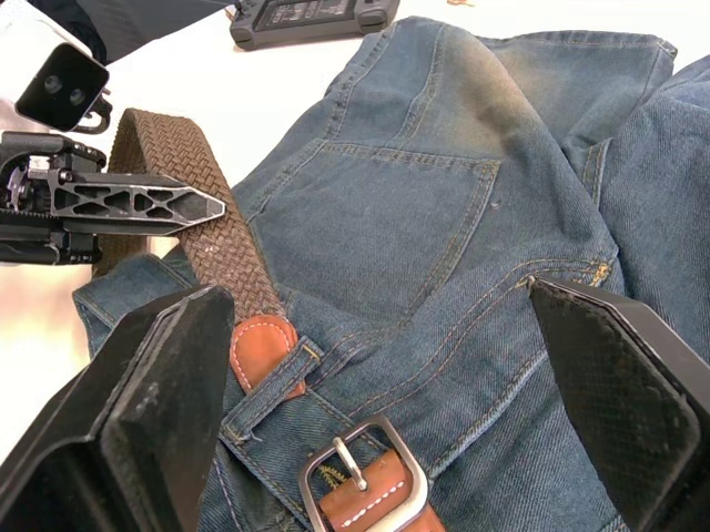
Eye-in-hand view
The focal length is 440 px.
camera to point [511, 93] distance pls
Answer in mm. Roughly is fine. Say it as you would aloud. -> Three hundred thirty-five millimetres
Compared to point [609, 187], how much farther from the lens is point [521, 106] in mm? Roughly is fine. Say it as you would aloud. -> Sixty-three millimetres
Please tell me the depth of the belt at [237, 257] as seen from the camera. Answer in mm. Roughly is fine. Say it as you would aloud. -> Two hundred thirty millimetres
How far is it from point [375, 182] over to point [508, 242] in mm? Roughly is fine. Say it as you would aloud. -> One hundred seventeen millimetres
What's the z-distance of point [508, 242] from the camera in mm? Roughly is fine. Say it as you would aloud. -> Two hundred fifty-six millimetres
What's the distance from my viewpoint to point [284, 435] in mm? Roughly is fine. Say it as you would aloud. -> One hundred ninety-nine millimetres
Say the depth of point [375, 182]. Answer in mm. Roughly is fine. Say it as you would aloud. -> Three hundred thirty-one millimetres
